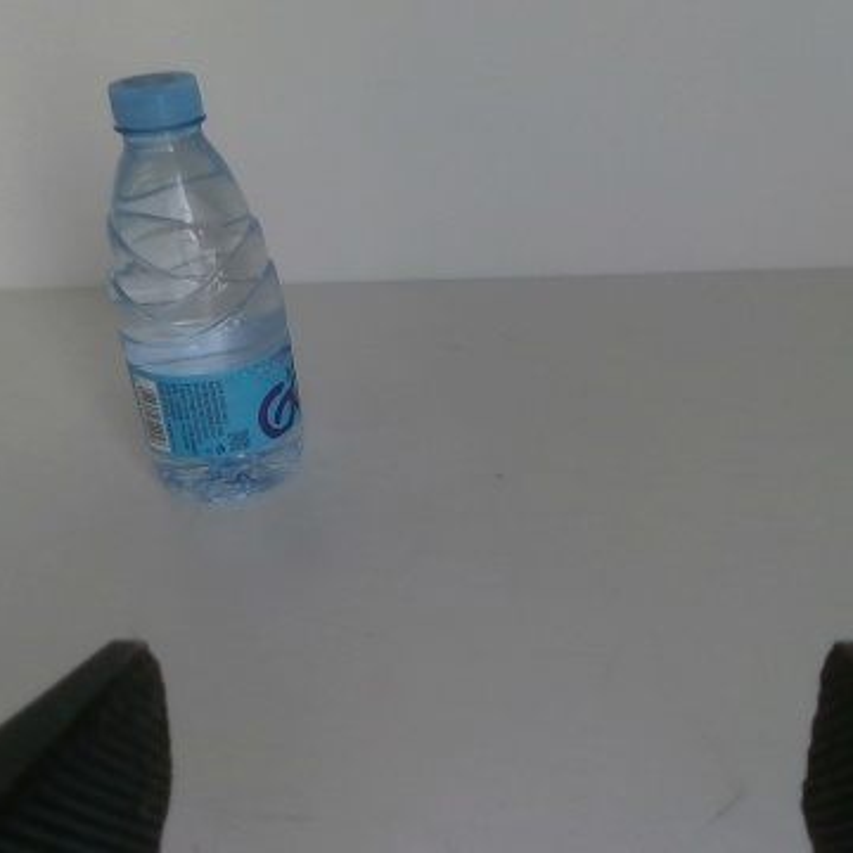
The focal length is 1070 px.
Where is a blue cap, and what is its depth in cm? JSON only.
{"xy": [155, 98], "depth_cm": 36.3}
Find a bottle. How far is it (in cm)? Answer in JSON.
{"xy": [195, 294], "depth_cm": 38.5}
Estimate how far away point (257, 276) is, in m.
0.400
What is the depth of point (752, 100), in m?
0.572
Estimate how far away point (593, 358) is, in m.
0.547
